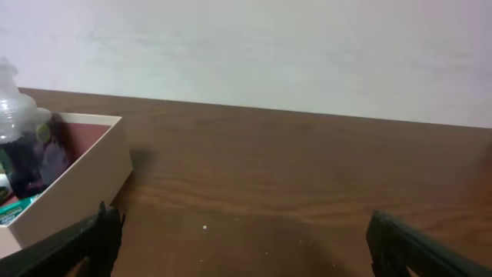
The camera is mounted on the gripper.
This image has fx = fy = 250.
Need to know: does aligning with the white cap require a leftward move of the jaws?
Yes
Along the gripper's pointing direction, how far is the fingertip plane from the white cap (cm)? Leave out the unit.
20.0
